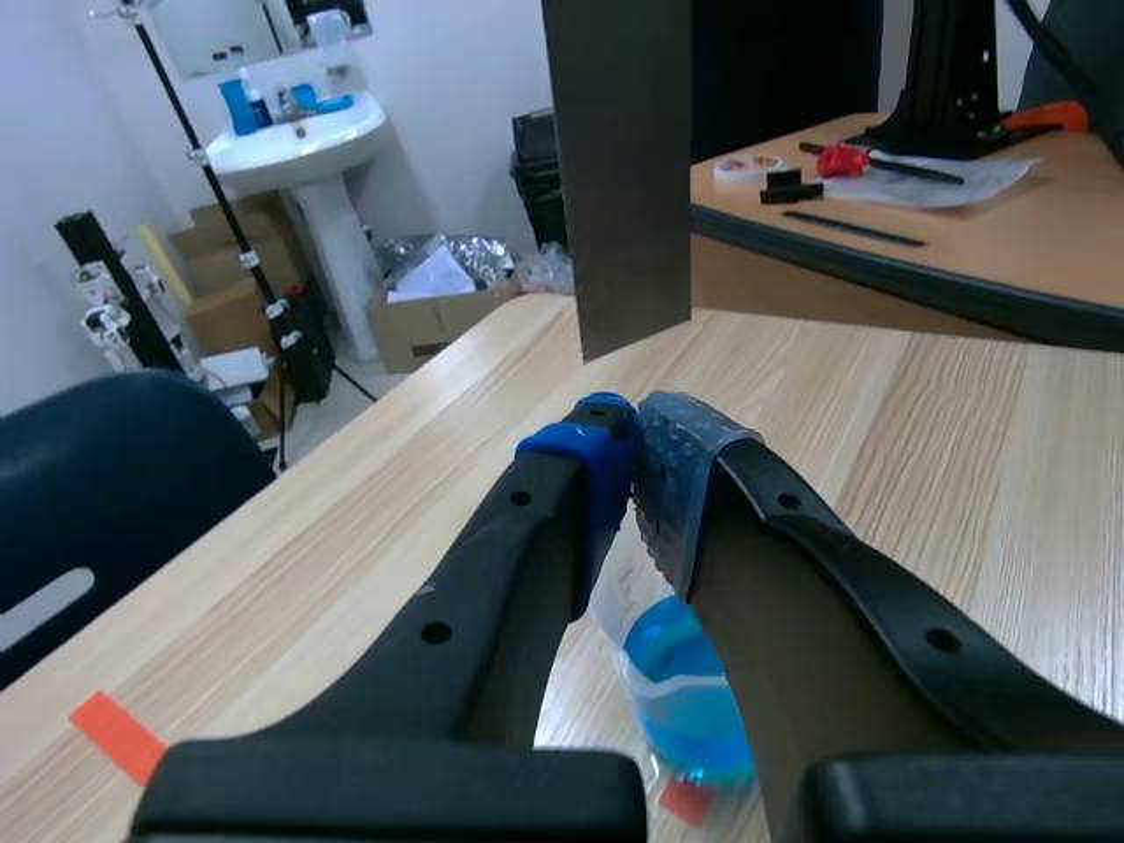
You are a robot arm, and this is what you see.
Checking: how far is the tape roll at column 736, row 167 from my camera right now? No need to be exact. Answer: Relative to the camera, the tape roll at column 736, row 167 sits at a depth of 94 centimetres.
